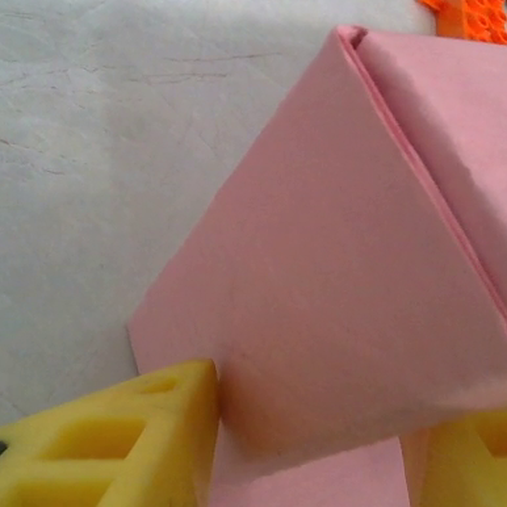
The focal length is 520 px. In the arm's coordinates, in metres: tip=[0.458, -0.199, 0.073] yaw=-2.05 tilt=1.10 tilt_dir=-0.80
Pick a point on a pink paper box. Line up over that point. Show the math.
Pink paper box: pixel (445, 201)
Going straight down, the gripper lands at: (306, 388)
Gap right in the image ≈ -0.015 m, after correcting for the viewing angle (in raw pixels, the point is right of the landing spot)
Gap up in the image ≈ 0.008 m
Image right, in the arm's axes = (cos(yaw), sin(yaw)) = (cos(-2.05), sin(-2.05)) = (-0.461, -0.887)
Image up, in the arm's axes = (-sin(yaw), cos(yaw)) = (0.887, -0.461)
Move = gap right · image right + gap up · image up = -0.015 · (-0.461, -0.887) + 0.008 · (0.887, -0.461) = (0.014, 0.010) m
New position = tip + move = (0.458, -0.199) + (0.014, 0.010) = (0.472, -0.189) m
Length of the move = √(0.014² + 0.010²) = 0.017 m
Lined up before the move (within 0.02 m)? 0.017 < 0.02, so yes
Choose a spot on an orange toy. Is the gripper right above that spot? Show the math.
Orange toy: pixel (469, 11)
Going straight down, the gripper lands at: (306, 388)
Gap right in the image ≈ 0.110 m
Gap up in the image ≈ 0.194 m
Image right, in the arm's axes = (cos(yaw), sin(yaw)) = (cos(-2.05), sin(-2.05)) = (-0.461, -0.887)
Image up, in the arm's axes = (-sin(yaw), cos(yaw)) = (0.887, -0.461)
Move = gap right · image right + gap up · image up = 0.110 · (-0.461, -0.887) + 0.194 · (0.887, -0.461) = (0.121, -0.187) m
New position = tip + move = (0.458, -0.199) + (0.121, -0.187) = (0.579, -0.386) m
Length of the move = √(0.121² + (-0.187)²) = 0.223 m
Lined up (within 0.02 m)? 0.223 ≥ 0.02, so no
